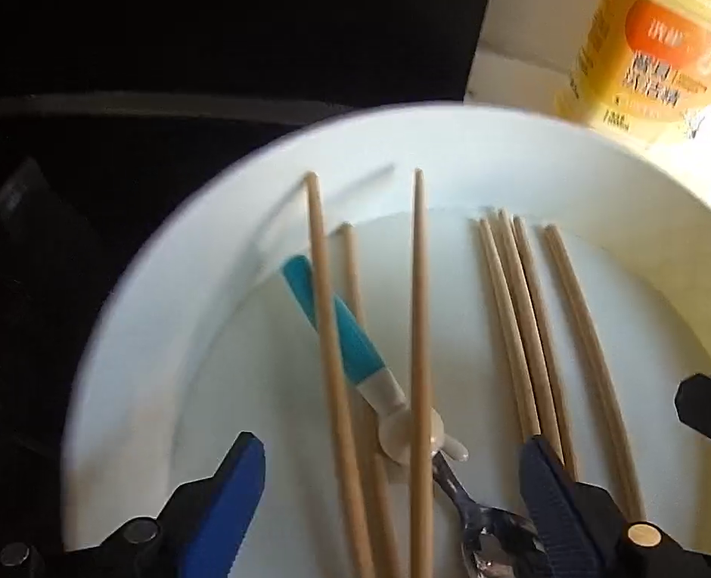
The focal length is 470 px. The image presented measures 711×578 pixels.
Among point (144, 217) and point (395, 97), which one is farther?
point (395, 97)

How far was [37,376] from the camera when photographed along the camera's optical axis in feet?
0.456

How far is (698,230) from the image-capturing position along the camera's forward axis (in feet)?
0.572

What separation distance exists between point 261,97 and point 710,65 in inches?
11.17

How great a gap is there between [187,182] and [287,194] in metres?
0.114

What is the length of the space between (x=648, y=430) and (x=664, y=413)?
14 millimetres

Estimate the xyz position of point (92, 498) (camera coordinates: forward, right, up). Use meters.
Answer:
(0.101, -0.072, -0.054)

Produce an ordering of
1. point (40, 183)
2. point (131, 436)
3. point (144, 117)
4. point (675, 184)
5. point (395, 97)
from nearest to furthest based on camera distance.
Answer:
point (131, 436) → point (675, 184) → point (40, 183) → point (395, 97) → point (144, 117)

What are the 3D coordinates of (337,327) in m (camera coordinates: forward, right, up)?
(0.157, -0.006, -0.013)

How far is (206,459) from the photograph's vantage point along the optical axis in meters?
0.154

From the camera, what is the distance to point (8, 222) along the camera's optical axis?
18.4cm

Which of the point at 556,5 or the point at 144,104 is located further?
the point at 144,104

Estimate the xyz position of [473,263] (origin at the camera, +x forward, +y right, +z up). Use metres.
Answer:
(0.206, 0.054, 0.012)

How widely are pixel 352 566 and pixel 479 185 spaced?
17.2cm

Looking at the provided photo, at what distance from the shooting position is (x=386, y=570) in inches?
5.28

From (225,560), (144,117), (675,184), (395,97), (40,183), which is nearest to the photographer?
(225,560)

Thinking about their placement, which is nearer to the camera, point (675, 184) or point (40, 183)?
point (675, 184)

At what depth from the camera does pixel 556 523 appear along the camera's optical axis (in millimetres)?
83

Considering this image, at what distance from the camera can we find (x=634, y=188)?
0.187 m

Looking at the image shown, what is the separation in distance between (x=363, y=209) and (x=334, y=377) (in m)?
0.090

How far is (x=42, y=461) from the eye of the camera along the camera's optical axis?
0.400 feet

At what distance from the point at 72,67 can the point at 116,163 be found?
0.116 m

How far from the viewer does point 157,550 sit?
0.070 m
